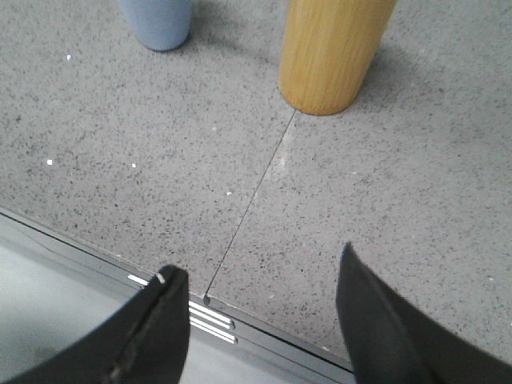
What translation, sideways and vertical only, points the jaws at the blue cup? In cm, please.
left 9.3 and up 8.0
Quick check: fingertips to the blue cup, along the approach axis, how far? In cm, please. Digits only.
29.7
